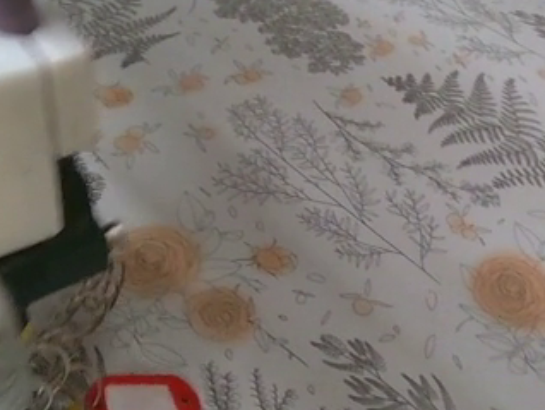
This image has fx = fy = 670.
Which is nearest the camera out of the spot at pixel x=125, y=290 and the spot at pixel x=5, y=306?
the spot at pixel x=5, y=306

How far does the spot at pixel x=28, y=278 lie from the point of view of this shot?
9.1 cm

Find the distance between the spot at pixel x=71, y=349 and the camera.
27.2 cm

